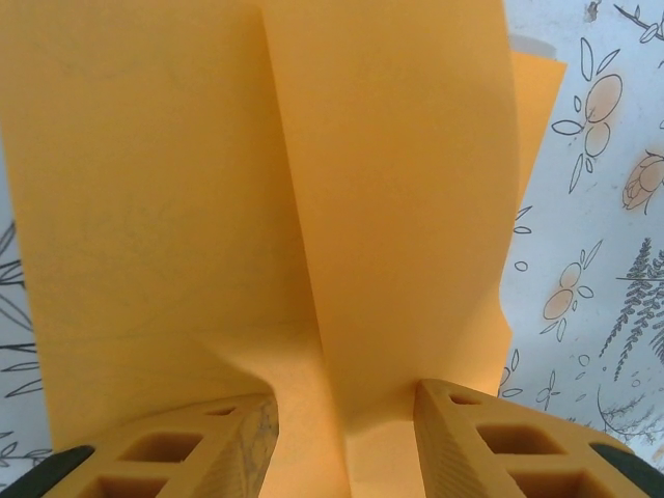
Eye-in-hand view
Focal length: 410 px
[request] Identify whichever of the paper at (187, 208) and the spot at pixel (560, 374) lies farther from the camera.
[reply] Comparing how far the paper at (187, 208) and the spot at pixel (560, 374) are from the camera, the farther is the spot at pixel (560, 374).
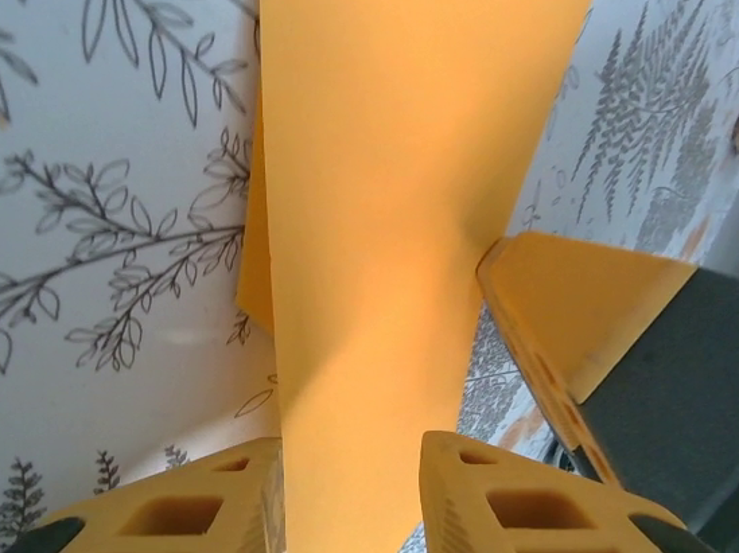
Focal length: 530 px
[request] Identify whichever of the spot at pixel (341, 89) and the paper at (416, 141) lies farther from the camera.
[reply] Comparing how far the spot at pixel (341, 89) and the paper at (416, 141) are from the camera, the farther is the paper at (416, 141).
